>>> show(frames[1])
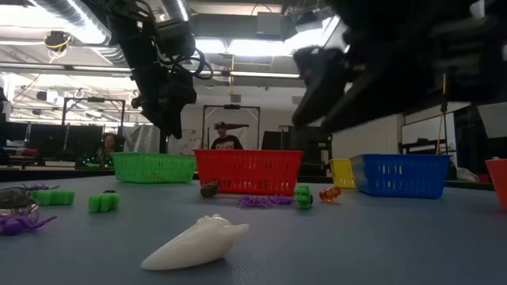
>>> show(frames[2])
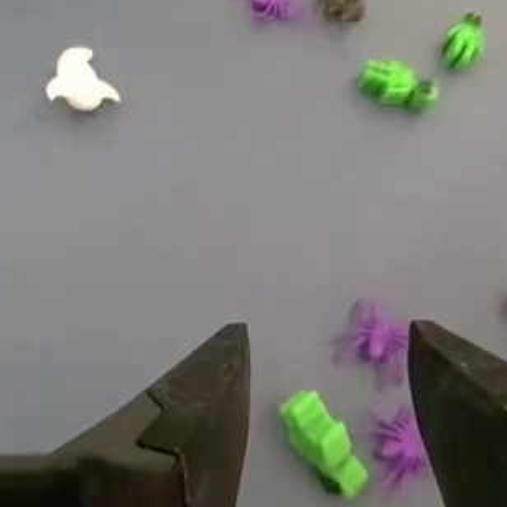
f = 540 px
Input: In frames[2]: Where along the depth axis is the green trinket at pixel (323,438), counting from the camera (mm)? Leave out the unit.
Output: 158
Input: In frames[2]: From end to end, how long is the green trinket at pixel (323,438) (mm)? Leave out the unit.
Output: 36
